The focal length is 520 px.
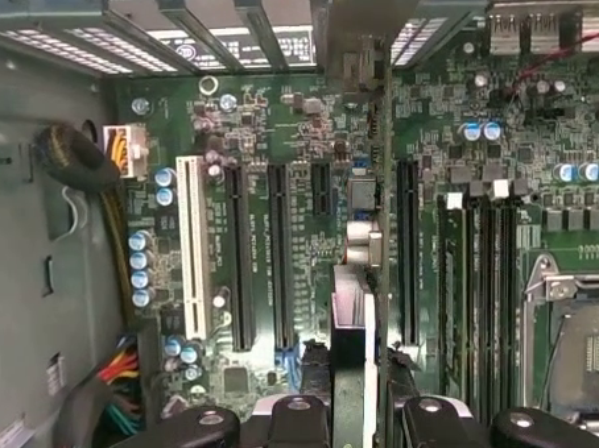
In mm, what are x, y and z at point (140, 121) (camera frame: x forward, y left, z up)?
(249, 75, 49)

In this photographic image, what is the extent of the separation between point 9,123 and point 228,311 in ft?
0.418

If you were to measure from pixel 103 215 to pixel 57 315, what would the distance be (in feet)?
0.185

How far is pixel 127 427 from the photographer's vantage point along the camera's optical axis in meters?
0.236

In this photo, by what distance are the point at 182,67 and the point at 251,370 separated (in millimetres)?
147

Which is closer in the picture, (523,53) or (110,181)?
(110,181)

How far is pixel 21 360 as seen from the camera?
0.184m

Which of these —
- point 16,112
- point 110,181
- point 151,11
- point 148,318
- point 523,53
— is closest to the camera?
point 151,11

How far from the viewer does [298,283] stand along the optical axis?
25.5 cm

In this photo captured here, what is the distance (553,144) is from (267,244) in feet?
0.478

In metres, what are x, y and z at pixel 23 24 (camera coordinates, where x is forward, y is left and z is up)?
(0.147, 0.077, 0.056)

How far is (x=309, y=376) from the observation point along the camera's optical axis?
13.4cm

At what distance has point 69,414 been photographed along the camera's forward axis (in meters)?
0.202

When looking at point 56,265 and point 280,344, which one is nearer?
point 56,265

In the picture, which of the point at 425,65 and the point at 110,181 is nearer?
the point at 110,181

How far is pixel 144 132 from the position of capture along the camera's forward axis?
24.7 cm

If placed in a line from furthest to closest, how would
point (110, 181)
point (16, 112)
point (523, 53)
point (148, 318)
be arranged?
point (148, 318) → point (523, 53) → point (110, 181) → point (16, 112)

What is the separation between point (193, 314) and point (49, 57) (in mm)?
124

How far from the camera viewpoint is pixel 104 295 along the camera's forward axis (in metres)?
0.244

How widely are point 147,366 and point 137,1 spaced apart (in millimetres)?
165

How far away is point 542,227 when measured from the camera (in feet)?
0.804

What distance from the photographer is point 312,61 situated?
22.1cm

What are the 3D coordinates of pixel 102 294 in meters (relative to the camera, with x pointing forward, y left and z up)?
(0.243, 0.090, -0.032)
